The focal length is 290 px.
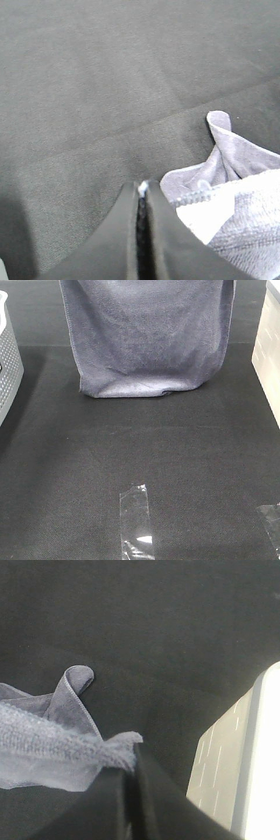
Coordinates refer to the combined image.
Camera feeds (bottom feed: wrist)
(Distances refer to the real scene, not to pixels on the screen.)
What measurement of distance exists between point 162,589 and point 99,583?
0.426 ft

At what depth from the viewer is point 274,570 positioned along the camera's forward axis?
0.706 meters

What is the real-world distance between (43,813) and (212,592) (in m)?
0.534

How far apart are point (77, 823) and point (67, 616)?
1.673 feet

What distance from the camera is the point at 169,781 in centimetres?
8.9

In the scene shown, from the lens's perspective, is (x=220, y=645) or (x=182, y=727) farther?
(x=220, y=645)

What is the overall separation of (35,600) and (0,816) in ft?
1.191

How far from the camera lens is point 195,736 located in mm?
496

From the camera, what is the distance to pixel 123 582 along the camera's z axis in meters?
0.587

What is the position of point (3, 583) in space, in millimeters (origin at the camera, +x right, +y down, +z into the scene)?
(-250, -212, 522)

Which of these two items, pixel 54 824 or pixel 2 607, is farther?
pixel 2 607

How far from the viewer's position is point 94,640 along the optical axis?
1.710ft

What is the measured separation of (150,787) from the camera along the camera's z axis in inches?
3.32

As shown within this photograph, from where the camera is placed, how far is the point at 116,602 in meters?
0.564

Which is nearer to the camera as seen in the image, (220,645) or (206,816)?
(206,816)

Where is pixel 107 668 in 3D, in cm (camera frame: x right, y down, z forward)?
(-5.8, -5.6, 50.7)

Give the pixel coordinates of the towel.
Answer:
(31, 746)

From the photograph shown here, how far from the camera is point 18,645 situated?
0.485 m
